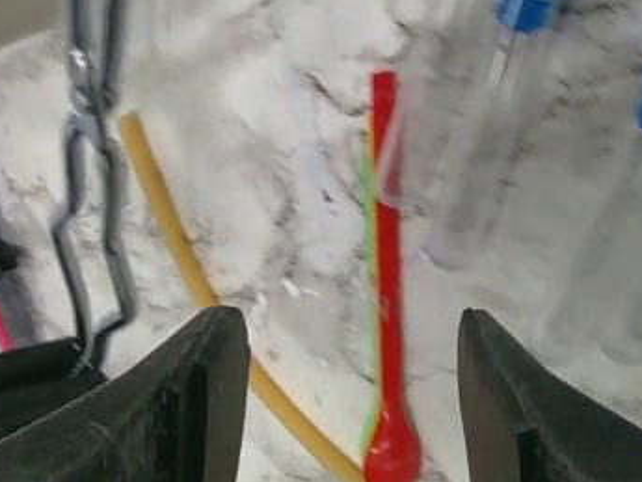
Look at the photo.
Of the spot at pixel [80, 267] and the spot at pixel [200, 339], the one in front from the camera's view is the spot at pixel [200, 339].
Measured in 3D, the distance from the spot at pixel [639, 406] to the spot at pixel [629, 347] is 16 mm.
A straight line from the spot at pixel [80, 267] to the spot at pixel [200, 339] would be 302 mm long.
The spot at pixel [332, 170] is farther from the camera than the spot at pixel [629, 347] by 56 mm.
In the comparison between the spot at pixel [103, 233] and the spot at pixel [639, 406], the closer to the camera is the spot at pixel [639, 406].
Looking through the camera, the spot at pixel [315, 278] is about 261 mm away.
The spot at pixel [103, 233] and the spot at pixel [332, 170] are 175 mm apart.
